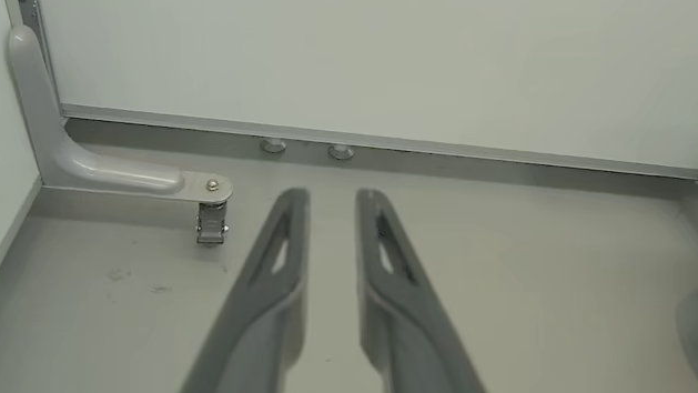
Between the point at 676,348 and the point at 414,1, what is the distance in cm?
52.8

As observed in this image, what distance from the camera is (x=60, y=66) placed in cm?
63.3

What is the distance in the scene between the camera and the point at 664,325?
710 mm

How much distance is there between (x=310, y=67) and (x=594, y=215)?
491mm

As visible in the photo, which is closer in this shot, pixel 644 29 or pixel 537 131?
pixel 644 29

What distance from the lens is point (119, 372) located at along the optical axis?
530 millimetres

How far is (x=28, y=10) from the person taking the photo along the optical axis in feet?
1.89

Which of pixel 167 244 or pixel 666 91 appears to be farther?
pixel 666 91

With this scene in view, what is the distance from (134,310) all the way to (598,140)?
2.149ft

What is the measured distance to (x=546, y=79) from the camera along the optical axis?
0.71 meters

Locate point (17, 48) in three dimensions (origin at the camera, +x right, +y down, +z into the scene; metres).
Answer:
(-0.300, -0.135, 0.467)

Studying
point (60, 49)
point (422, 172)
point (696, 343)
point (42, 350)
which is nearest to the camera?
point (42, 350)

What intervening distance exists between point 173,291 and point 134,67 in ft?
0.90

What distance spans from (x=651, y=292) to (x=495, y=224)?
219mm

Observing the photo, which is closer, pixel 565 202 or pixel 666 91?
pixel 666 91

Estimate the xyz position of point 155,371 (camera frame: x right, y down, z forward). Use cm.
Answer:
(-19.2, 17.5, 53.9)

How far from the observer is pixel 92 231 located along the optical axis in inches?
25.30

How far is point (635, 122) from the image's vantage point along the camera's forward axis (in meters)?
0.77

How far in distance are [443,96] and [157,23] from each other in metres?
0.37

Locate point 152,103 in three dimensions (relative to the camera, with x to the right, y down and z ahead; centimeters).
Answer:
(-25.1, -12.1, 68.3)

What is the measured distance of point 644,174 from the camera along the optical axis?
0.85 m

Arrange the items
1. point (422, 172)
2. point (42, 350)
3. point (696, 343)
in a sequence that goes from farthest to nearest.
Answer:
point (422, 172)
point (696, 343)
point (42, 350)

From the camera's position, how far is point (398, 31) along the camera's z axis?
64.2 cm
